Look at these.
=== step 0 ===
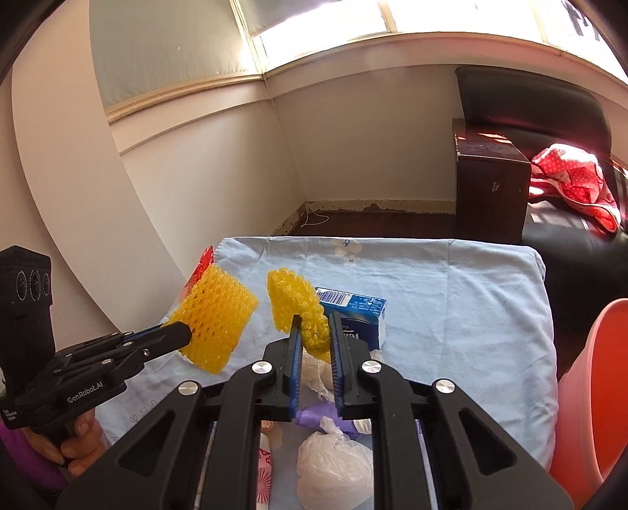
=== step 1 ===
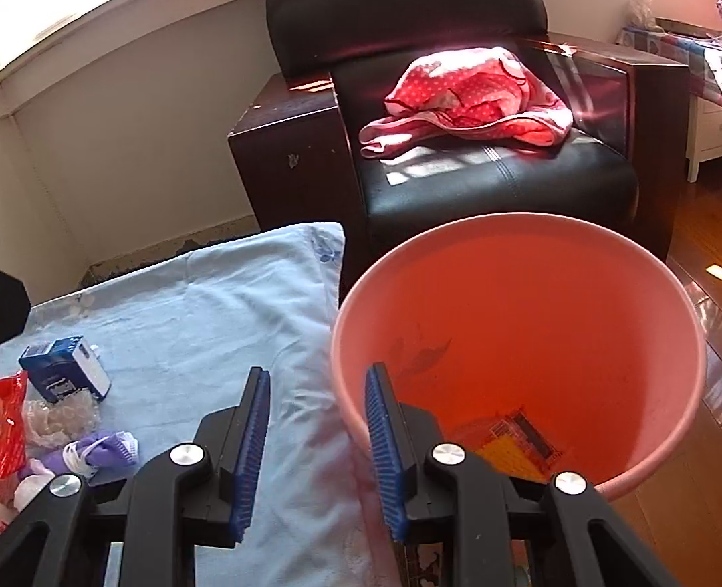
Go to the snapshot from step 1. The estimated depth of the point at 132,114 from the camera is 1.11m.
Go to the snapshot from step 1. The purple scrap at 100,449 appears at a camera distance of 0.22m.
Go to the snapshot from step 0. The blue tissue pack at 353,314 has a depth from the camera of 0.20m.
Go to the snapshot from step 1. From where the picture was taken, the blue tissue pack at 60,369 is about 0.26m away.
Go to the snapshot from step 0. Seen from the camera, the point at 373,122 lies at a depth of 1.07m.
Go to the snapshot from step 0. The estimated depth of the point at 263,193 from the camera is 1.27m.
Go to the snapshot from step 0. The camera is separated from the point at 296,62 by 0.94m.
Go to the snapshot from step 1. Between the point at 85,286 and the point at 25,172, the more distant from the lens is the point at 85,286.
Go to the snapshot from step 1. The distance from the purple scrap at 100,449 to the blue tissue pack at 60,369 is 0.09m.
